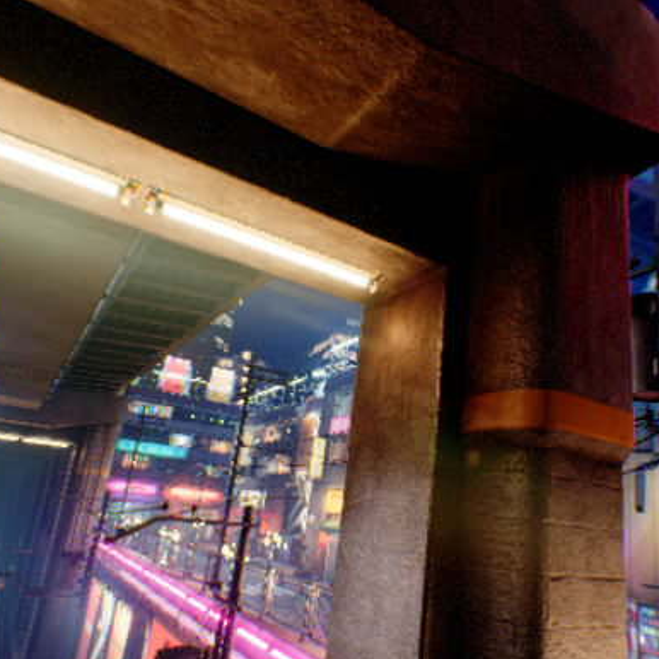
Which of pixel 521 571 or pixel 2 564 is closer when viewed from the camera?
pixel 521 571

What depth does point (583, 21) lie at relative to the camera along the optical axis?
489 centimetres

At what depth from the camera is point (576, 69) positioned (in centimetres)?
467

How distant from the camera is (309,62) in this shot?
409cm

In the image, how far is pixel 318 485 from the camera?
34792mm

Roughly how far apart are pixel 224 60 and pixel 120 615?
23.9 metres

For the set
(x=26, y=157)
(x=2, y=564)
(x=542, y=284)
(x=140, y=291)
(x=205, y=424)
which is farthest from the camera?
(x=2, y=564)

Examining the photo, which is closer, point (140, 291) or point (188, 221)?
point (188, 221)

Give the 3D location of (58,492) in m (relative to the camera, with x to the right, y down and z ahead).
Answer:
(-19.47, 12.06, 41.52)

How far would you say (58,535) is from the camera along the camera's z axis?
31.0 m

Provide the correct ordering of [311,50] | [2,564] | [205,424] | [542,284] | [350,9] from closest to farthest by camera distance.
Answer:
[350,9] → [311,50] → [542,284] → [205,424] → [2,564]

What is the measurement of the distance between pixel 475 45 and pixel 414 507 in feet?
12.4

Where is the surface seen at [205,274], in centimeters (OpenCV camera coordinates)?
(-295, -130, 1392)

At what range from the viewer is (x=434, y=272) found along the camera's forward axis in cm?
555

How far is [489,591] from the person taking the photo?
428 cm

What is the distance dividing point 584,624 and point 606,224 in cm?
379

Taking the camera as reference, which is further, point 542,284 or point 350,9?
point 542,284

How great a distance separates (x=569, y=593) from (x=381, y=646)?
1.73 m

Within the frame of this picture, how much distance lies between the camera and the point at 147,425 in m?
64.6

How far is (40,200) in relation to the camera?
8.52 m

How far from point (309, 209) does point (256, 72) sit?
1.08 metres

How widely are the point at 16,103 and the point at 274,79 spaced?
1.75 m

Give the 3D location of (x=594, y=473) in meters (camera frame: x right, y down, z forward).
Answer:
(2.42, 1.32, 4.66)
